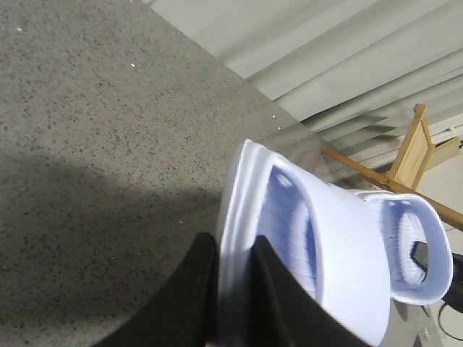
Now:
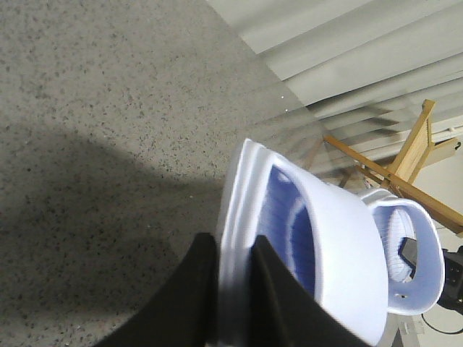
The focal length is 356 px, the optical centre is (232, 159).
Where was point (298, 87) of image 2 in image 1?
[290, 104]
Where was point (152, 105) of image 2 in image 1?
[139, 142]
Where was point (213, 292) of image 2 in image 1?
on the gripper
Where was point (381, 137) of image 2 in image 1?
[381, 144]
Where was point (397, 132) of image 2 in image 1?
[397, 137]
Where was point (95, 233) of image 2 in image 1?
[88, 264]
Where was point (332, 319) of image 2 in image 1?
on the gripper
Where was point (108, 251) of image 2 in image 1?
[101, 279]
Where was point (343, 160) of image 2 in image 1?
[344, 171]
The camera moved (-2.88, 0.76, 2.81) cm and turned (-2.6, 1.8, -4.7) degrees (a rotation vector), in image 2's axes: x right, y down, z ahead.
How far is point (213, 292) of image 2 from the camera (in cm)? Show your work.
Same point in image 1: it moves with the camera, so can't triangulate
Depth by eye ≈ 9.5 cm
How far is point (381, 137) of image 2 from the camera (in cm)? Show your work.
Same point in image 1: (381, 144)
Lens distortion: small
Corrected for the turn = (381, 144) rotated by (2.6, -1.8, 4.7) degrees = (370, 140)
Parallax in x = 370 − 381 = -11 px
Pixels from centre = 370 − 232 = 138 px
Depth = (focal length × move right − pixels from centre × move ahead) ÷ parallax = (356 × (-2.88) − 138 × 2.81) ÷ (-11) = (-1025.28 − 387.78) ÷ (-11) = -1413.06 ÷ (-11) = 128.5 cm
